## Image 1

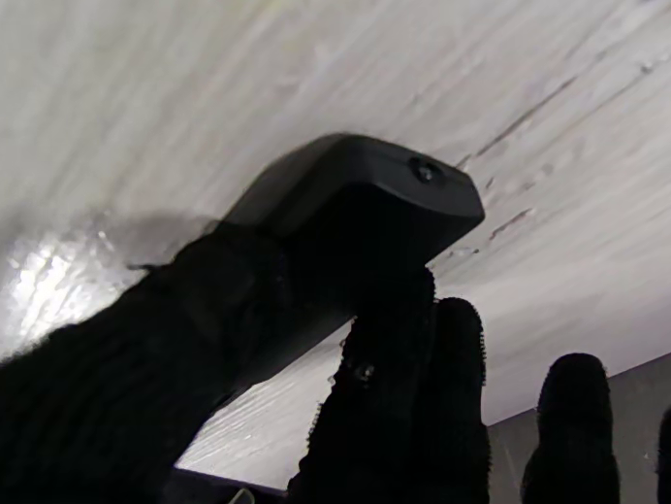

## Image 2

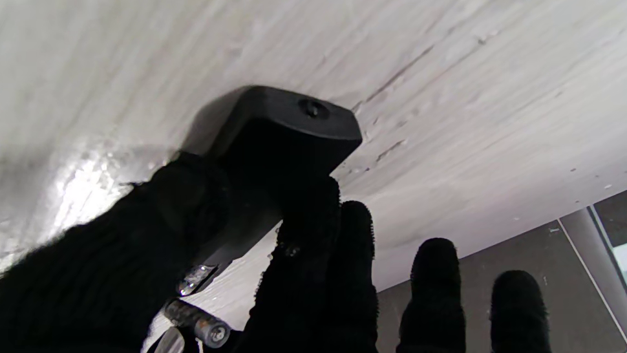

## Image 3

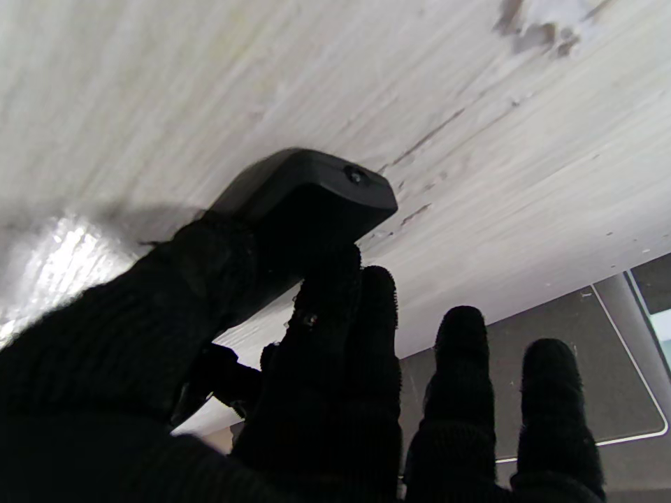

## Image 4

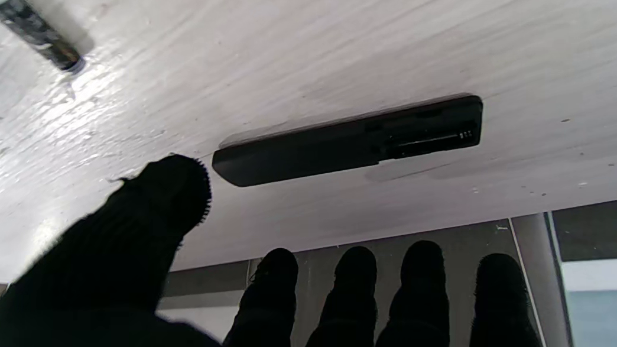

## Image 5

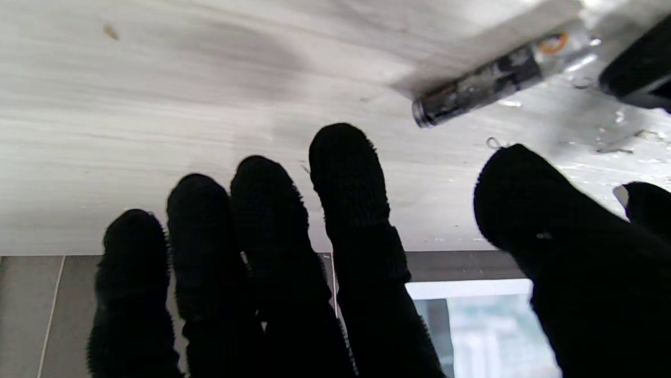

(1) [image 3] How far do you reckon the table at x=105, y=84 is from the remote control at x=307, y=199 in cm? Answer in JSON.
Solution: {"result_cm": 5}
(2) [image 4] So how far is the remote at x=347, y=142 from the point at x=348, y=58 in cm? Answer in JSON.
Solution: {"result_cm": 5}
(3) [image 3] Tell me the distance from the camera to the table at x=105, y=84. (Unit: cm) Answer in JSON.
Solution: {"result_cm": 7}
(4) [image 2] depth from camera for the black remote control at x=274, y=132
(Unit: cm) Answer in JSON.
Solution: {"result_cm": 9}
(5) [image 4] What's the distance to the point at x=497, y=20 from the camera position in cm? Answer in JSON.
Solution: {"result_cm": 11}
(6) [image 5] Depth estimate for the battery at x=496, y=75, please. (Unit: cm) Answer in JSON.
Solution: {"result_cm": 8}
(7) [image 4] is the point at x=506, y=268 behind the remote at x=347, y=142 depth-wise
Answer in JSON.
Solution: {"result": false}
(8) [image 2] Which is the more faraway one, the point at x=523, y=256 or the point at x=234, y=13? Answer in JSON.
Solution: {"result": "point at x=523, y=256"}
